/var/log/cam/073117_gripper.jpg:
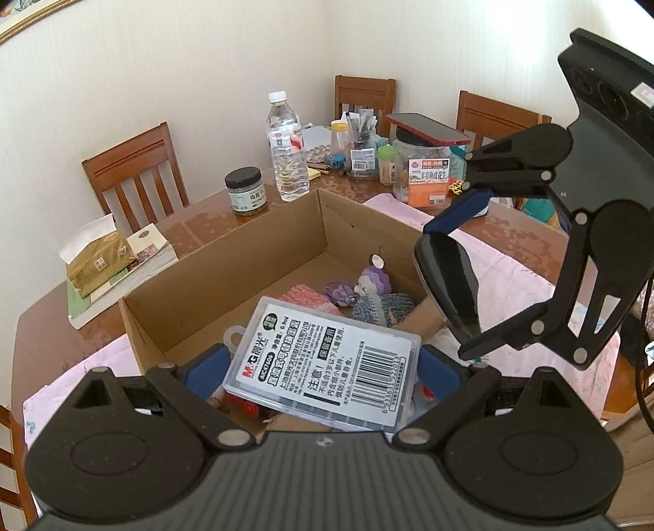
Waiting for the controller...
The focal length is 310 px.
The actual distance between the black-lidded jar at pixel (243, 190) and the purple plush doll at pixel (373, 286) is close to 332 mm.
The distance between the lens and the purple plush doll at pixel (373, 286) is 359 mm.
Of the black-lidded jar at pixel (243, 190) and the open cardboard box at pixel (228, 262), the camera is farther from the black-lidded jar.
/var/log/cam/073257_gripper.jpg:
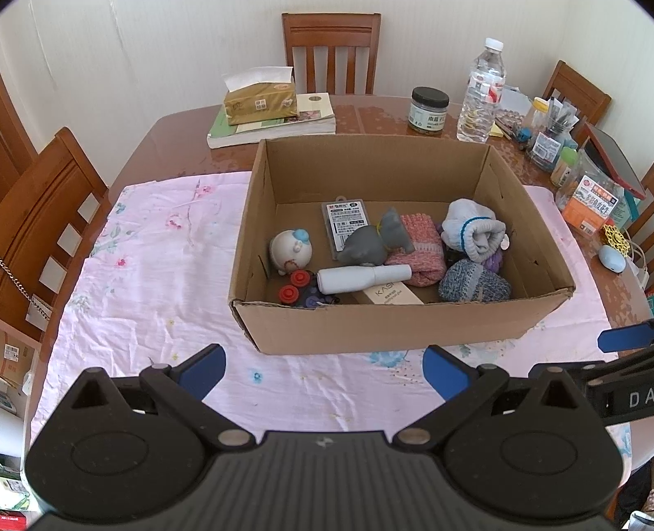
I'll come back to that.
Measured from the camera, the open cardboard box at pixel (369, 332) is 238 mm away.
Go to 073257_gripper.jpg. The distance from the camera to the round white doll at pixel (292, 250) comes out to 310 mm.
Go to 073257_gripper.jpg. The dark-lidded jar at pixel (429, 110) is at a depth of 491 mm.
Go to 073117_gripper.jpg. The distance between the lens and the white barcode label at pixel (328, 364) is 137 mm.
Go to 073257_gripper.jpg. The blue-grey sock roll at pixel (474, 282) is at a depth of 289 mm.
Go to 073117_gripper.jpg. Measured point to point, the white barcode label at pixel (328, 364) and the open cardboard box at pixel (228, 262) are 257 mm apart.
